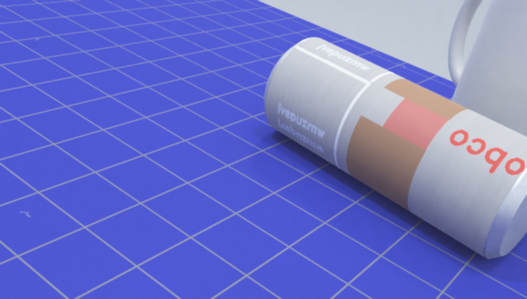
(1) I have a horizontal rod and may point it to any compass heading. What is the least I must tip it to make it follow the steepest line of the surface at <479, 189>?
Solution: 71 degrees
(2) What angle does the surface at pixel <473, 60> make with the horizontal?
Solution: 90 degrees
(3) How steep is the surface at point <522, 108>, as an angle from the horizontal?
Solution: 90 degrees
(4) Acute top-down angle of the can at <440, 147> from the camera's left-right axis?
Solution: 43 degrees
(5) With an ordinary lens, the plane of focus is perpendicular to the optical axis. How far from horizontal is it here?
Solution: 63 degrees
